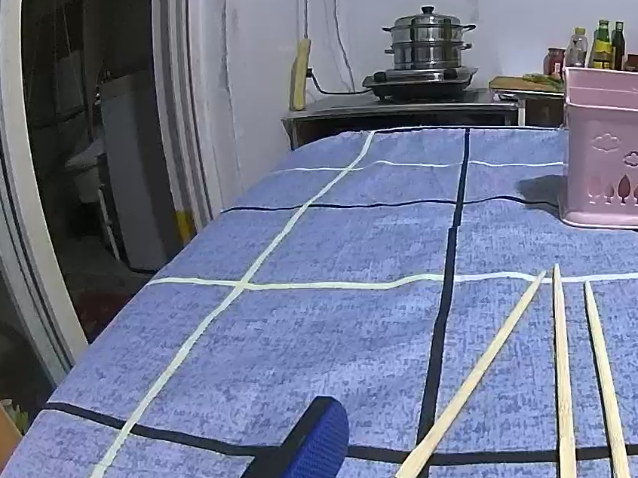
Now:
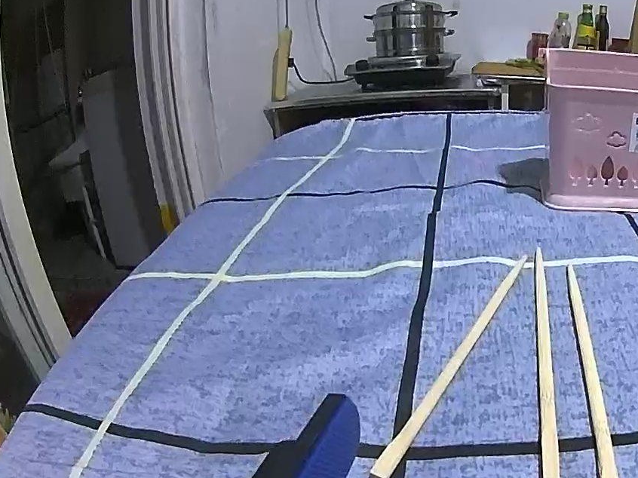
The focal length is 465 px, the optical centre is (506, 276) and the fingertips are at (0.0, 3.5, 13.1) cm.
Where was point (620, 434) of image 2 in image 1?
[634, 444]
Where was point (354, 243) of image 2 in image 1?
[376, 255]
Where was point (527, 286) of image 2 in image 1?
[545, 301]
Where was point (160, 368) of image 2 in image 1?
[184, 372]
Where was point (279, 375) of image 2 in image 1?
[305, 381]
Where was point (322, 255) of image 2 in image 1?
[345, 266]
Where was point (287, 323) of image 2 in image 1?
[312, 331]
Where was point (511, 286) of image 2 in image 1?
[530, 300]
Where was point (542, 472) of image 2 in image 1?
out of view
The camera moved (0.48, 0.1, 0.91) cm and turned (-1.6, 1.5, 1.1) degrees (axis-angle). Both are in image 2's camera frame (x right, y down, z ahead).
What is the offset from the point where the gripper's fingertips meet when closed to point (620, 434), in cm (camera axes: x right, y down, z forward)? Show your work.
Same point in image 1: (634, 444)
Lens distortion: too large to triangulate
Depth ≈ 18.6 cm
Right of the camera ≈ 4.9 cm
Down from the camera ≈ 6.7 cm
From the fingertips = (right, down, depth) − fingertips = (4.9, 6.7, 18.6) − (0.0, 3.5, 13.1) = (4.9, 3.2, 5.5) cm
Between the fingers? no
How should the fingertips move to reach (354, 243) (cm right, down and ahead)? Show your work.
Same point in image 1: (376, 255)
Lens distortion: small
Without the rotation = (376, 255) rotated by (1.6, -1.5, -1.1) degrees = (362, 244)
Parallax in x = 362 − 354 = 8 px, too small to triangulate
Depth ≈ 33.7 cm
Right of the camera ≈ -11.5 cm
Down from the camera ≈ -2.5 cm
From the fingertips = (right, down, depth) − fingertips = (-11.5, -2.5, 33.7) − (0.0, 3.5, 13.1) = (-11.5, -6.0, 20.6) cm
Between the fingers? no
